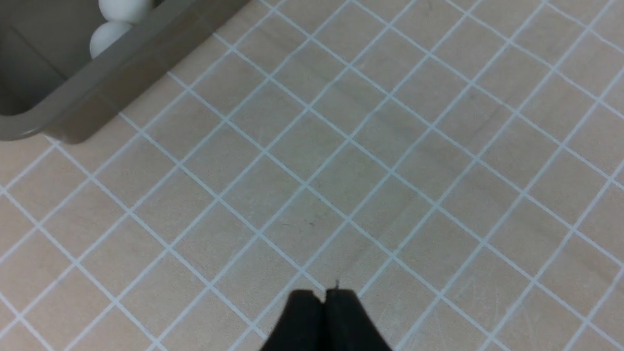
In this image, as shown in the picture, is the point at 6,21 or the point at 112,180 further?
the point at 6,21

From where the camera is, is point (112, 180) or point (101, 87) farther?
point (112, 180)

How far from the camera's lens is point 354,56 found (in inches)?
17.85

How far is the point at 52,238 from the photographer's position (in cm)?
39.7

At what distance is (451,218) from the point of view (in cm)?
40.3

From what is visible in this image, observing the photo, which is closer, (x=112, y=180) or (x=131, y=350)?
(x=131, y=350)

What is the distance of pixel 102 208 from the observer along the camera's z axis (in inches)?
15.97

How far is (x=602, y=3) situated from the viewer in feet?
1.541

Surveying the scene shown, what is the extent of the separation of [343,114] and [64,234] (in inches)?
8.38

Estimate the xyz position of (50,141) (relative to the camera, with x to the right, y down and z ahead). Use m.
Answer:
(-0.189, -0.024, 0.425)

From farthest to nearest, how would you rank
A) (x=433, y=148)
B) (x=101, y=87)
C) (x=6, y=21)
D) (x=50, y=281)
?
(x=6, y=21) > (x=433, y=148) > (x=50, y=281) > (x=101, y=87)

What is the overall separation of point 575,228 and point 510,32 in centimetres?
16.1

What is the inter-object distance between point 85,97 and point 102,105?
2.07 inches

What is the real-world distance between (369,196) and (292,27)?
0.153 m

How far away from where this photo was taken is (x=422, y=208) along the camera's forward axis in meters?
0.406

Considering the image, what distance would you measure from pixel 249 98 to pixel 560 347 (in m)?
0.272

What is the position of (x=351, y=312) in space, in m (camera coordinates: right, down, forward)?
(0.007, 0.024, 0.103)

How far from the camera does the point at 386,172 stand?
16.38 inches

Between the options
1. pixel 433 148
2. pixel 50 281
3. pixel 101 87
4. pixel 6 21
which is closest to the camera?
pixel 101 87

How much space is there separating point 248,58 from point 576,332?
30.0cm

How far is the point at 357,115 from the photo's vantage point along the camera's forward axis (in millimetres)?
434

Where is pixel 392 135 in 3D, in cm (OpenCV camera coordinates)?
(5.9, -2.9, 42.7)

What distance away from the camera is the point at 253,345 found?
370mm
